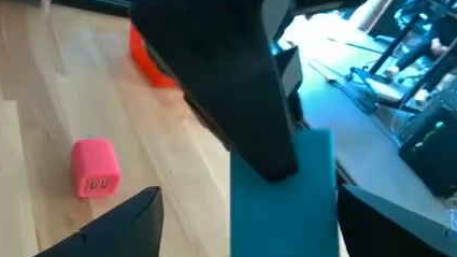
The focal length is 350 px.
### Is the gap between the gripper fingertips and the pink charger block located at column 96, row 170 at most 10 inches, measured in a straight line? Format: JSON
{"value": true}

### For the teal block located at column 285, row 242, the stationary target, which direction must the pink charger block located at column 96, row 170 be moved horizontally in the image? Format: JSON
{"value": "right"}

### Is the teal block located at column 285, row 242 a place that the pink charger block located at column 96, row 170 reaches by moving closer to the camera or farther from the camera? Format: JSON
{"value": "closer"}

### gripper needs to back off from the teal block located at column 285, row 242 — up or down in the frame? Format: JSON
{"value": "up"}

